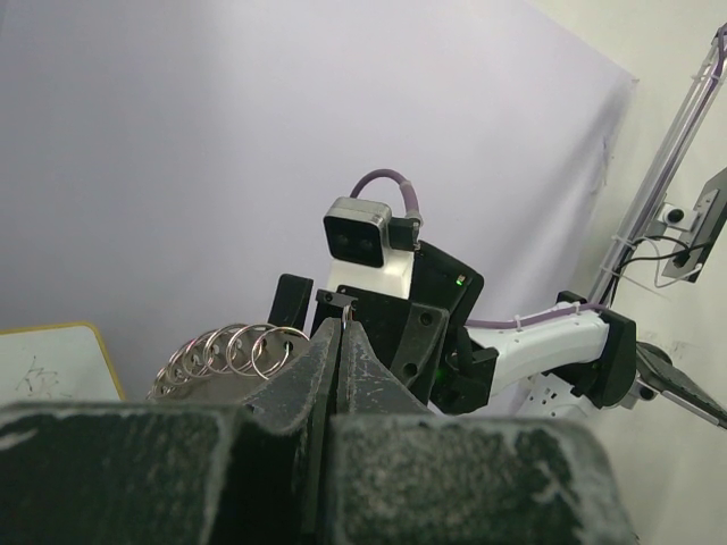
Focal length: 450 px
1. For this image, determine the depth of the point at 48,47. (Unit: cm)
59.5
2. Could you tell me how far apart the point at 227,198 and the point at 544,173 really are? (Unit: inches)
22.4
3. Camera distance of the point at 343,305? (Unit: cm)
30.1
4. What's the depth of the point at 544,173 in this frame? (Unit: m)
0.822
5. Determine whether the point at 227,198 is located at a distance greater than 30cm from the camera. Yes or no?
yes
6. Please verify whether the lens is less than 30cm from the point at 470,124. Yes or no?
no
